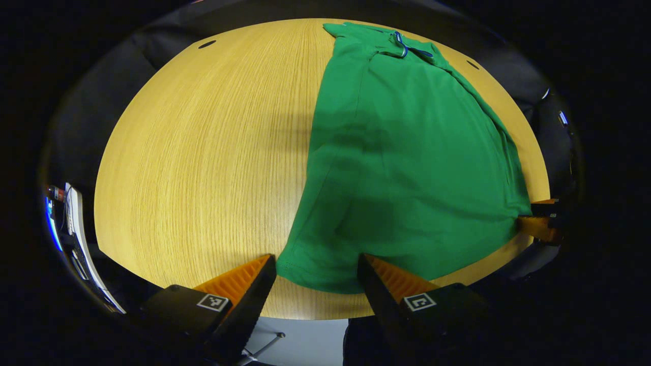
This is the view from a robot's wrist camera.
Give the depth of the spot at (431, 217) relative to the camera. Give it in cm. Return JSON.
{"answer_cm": 13.1}
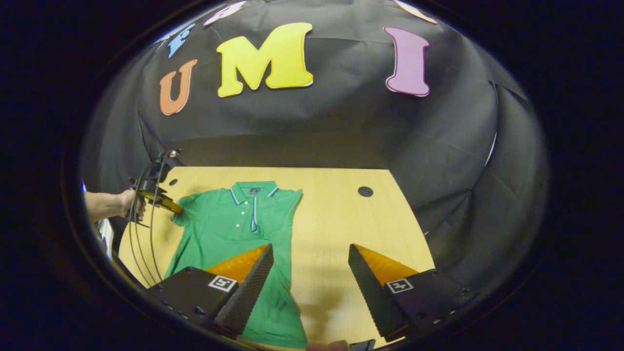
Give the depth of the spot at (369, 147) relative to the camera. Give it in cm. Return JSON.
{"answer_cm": 53.3}
